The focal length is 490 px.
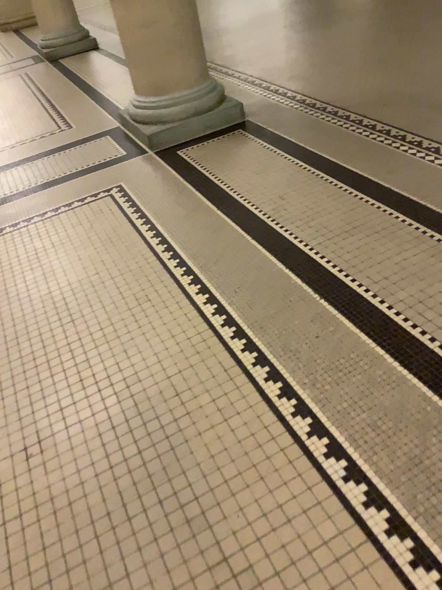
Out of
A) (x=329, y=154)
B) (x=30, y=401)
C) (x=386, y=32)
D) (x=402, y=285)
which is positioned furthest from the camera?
(x=386, y=32)

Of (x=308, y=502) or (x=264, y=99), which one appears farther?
(x=264, y=99)

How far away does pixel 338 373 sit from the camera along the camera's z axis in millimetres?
1526

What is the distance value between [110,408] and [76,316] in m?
0.56

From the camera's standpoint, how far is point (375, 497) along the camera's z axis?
1195 mm

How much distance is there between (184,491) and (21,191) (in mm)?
2547

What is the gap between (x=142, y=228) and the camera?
2.49 m

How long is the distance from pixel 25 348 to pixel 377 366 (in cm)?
132

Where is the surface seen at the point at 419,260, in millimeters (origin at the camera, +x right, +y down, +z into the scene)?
(775, -110, 1896)

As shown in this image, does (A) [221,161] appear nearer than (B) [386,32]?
Yes

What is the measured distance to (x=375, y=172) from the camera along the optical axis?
2.53 meters

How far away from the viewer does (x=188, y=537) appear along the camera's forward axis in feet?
3.97

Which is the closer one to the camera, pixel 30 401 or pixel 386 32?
pixel 30 401

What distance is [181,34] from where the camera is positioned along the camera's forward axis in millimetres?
3133

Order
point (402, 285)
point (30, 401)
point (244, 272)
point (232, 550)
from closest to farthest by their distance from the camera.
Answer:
point (232, 550) → point (30, 401) → point (402, 285) → point (244, 272)

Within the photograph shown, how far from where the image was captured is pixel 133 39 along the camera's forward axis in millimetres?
3066

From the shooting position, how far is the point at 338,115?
3283mm

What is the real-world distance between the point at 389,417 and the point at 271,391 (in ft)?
1.15

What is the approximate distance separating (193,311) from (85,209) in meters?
1.25

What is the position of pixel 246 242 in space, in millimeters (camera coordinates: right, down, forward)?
(120, -212, 2215)

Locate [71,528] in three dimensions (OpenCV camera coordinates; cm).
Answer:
(-39, 63, 129)

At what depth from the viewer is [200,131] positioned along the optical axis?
3.36m

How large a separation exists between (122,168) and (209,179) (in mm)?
733
